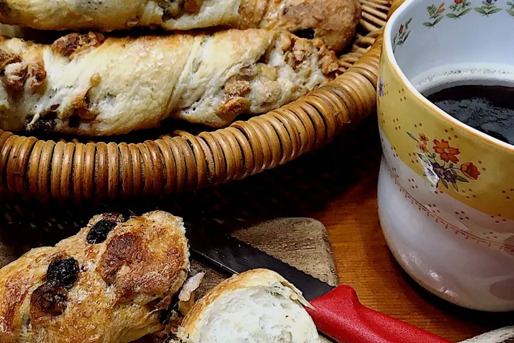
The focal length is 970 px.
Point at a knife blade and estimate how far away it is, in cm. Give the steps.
Location: (246, 258)
Edges: (186, 233), (328, 291)
Span in the image = √((328 − 186)² + (291 − 233)²) = 153 px
Physical span ≈ 6.7 cm
Depth = focal length × physical span / span in the image = 970 × 6.7 / 153 = 42.5 cm
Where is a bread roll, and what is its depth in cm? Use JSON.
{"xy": [143, 80], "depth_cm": 43.9}
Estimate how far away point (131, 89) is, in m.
0.44
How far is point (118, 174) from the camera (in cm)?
40.6
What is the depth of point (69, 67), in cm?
44.2
